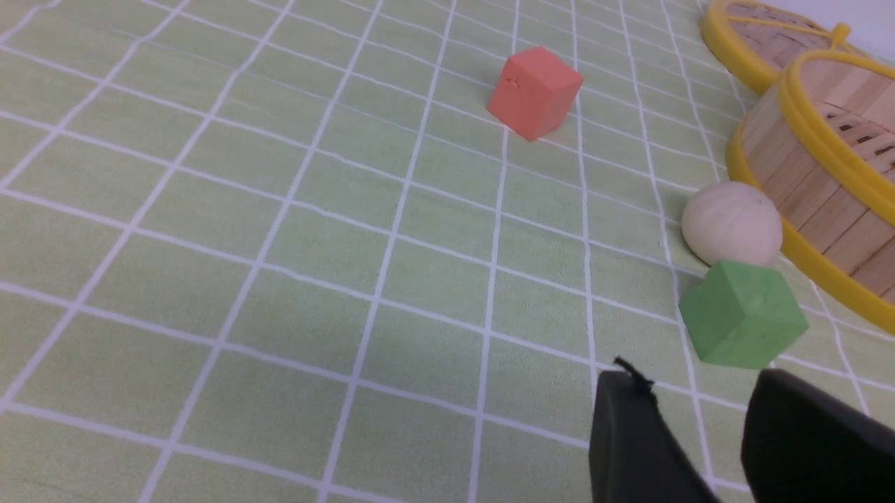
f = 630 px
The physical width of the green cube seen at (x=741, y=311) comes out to 5.2 centimeters.
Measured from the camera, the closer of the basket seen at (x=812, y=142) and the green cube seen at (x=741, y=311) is the green cube.
